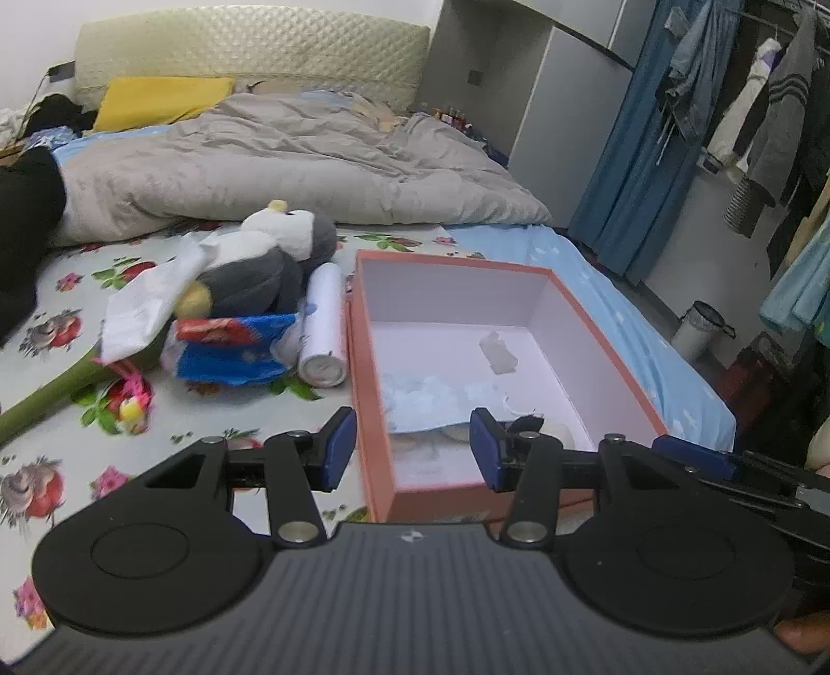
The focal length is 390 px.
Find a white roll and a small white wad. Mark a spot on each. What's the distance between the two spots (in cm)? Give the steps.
White roll: pixel (324, 322), depth ≈ 47.2 cm
Small white wad: pixel (497, 353), depth ≈ 55.8 cm
Gap in the image plane ≈ 23.6 cm
Depth gap = 55.8 - 47.2 = 8.6 cm
Total distance = √(gap in the image plane² + depth gap²) = √(23.6² + 8.6²) = 25.1 cm
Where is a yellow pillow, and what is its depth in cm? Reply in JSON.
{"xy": [160, 98], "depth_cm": 116.8}
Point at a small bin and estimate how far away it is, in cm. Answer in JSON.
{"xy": [700, 326], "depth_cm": 162.9}
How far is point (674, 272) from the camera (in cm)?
195.7
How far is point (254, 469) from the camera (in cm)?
8.7
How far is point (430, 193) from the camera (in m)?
0.838
